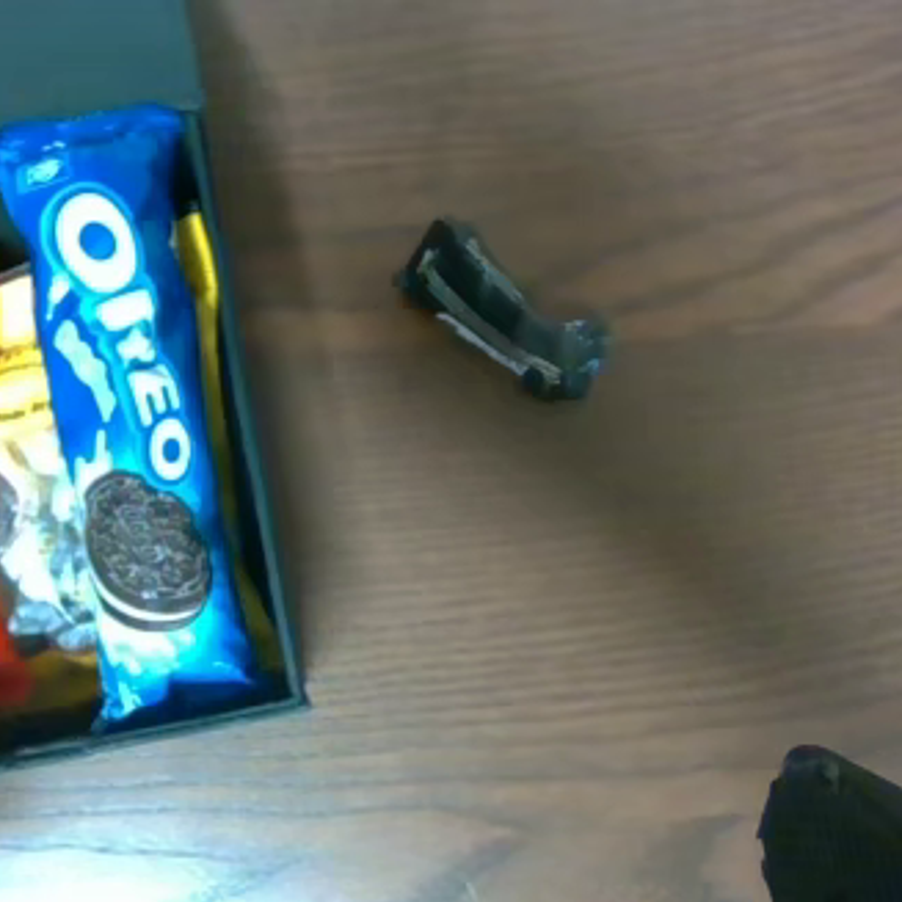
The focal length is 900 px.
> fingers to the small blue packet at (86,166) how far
8.4 inches
